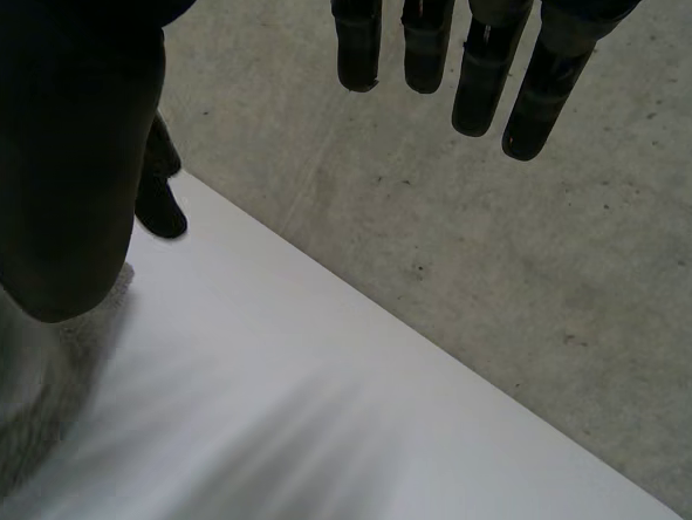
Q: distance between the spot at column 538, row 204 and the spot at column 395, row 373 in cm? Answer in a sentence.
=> The distance from the spot at column 538, row 204 to the spot at column 395, row 373 is 27.0 centimeters.
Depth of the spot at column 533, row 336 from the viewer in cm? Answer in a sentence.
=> The distance between the lens and the spot at column 533, row 336 is 59.1 centimeters.
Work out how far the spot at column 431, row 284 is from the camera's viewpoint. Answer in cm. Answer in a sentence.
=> In this image, the depth of the spot at column 431, row 284 is roughly 63.2 centimeters.
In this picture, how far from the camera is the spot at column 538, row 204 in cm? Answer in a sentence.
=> The spot at column 538, row 204 sits 56.8 centimeters from the camera.
